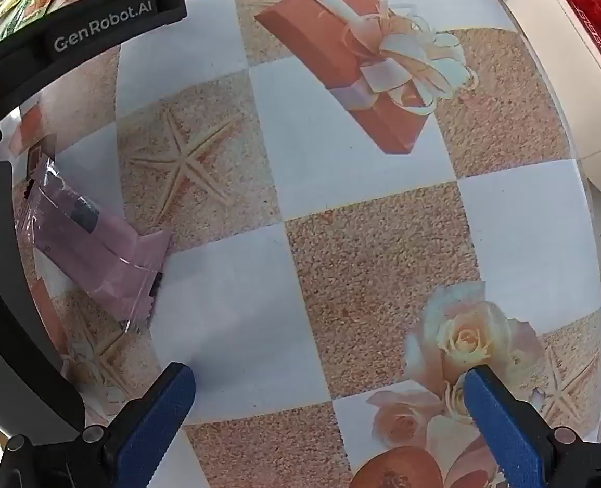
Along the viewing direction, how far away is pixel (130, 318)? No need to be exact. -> roughly 113 mm
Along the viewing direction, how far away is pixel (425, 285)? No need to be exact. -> roughly 107 mm
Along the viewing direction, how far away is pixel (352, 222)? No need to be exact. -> roughly 110 mm
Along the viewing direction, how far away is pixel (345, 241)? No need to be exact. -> roughly 110 mm
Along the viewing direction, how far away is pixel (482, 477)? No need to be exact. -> roughly 98 mm
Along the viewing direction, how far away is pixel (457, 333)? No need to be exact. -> roughly 105 mm
